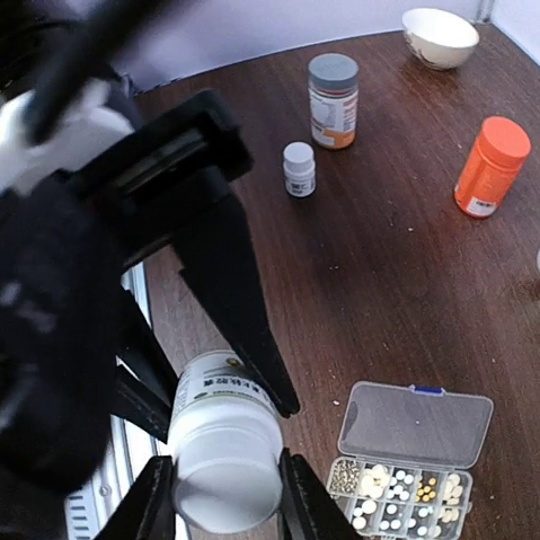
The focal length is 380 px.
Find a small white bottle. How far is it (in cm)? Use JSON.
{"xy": [300, 183], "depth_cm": 39.3}
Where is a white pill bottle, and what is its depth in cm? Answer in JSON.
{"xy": [226, 434], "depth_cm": 8.9}
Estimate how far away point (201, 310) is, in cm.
38.2
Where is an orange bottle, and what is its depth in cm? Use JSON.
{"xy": [501, 151], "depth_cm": 26.7}
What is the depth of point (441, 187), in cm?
38.1
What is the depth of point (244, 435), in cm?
8.9
